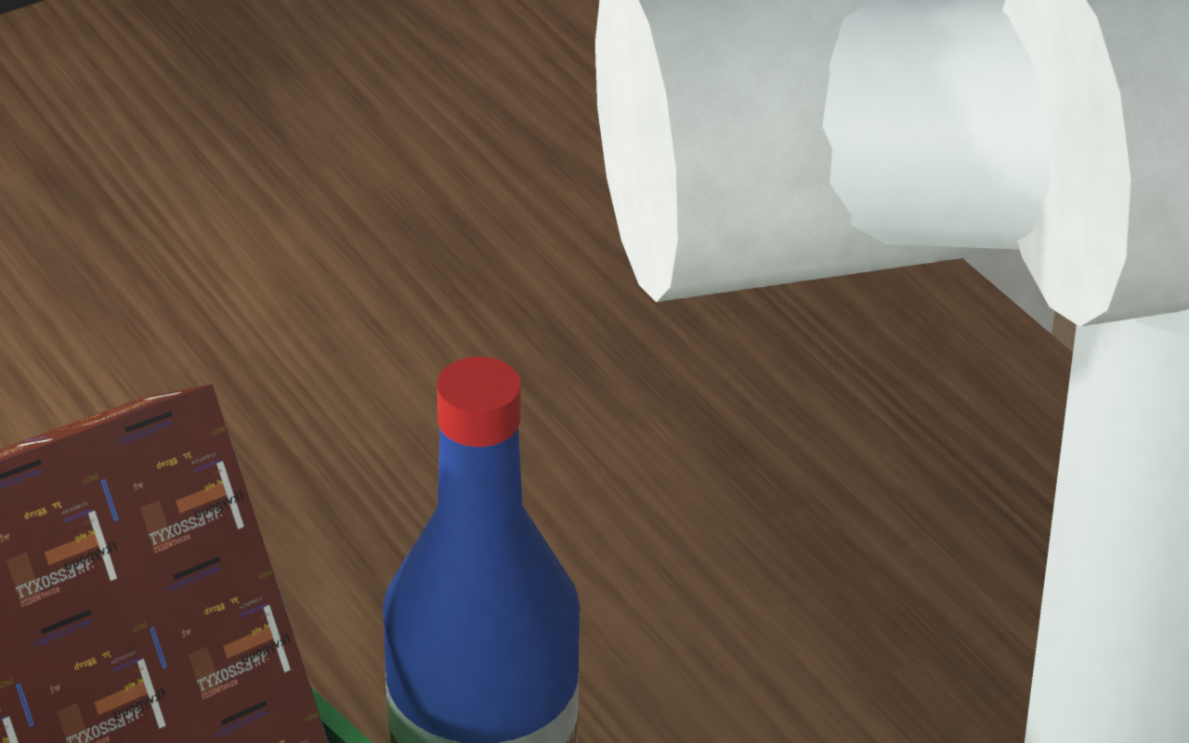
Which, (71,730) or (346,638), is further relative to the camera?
(346,638)

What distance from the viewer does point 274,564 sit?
139.6cm

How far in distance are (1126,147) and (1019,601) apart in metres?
0.60

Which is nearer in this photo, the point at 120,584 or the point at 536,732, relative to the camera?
the point at 120,584

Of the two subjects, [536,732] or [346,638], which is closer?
[536,732]

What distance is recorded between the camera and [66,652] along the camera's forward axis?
3.320 ft

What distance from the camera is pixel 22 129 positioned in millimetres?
1656

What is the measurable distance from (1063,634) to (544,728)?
0.23m

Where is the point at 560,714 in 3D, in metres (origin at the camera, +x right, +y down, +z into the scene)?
(-0.013, 0.133, 1.127)

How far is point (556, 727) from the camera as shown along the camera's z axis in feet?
3.70

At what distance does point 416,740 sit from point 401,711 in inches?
0.50

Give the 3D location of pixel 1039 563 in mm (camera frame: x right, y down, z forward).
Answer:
(216, 93, 1406)

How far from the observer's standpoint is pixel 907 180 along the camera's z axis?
908 millimetres

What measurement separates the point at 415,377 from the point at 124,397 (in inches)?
5.89

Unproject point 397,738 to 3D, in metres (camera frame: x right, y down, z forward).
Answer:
(-0.078, 0.144, 1.140)

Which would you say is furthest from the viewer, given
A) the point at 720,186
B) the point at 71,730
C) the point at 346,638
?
the point at 346,638

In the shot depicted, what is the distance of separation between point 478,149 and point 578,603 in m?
0.57

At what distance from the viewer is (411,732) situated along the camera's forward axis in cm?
112.5

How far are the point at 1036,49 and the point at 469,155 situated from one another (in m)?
0.80

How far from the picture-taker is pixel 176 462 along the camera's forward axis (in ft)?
3.43

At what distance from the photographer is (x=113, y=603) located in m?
1.02

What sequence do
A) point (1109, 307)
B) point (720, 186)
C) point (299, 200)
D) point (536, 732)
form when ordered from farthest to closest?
point (299, 200)
point (536, 732)
point (720, 186)
point (1109, 307)

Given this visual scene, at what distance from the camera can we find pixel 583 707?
133.0 cm
